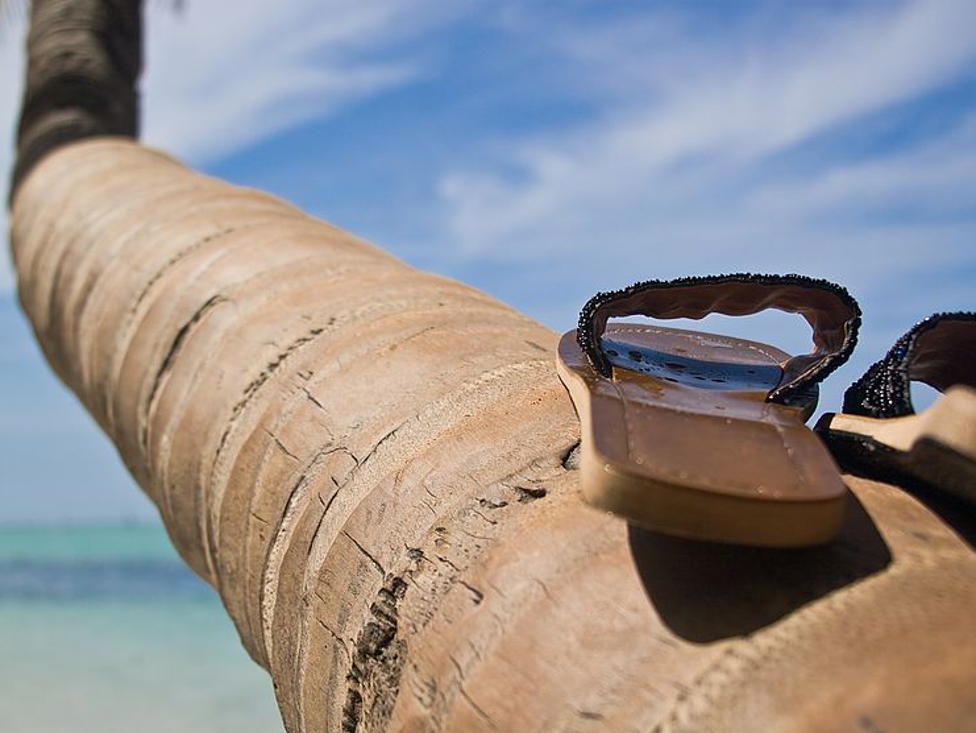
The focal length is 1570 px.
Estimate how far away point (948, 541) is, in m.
0.483
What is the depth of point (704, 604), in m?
0.467
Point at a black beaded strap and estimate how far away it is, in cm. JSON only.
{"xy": [738, 301], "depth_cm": 59.3}
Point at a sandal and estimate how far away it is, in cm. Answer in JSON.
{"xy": [710, 411], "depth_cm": 50.5}
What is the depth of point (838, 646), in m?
0.442
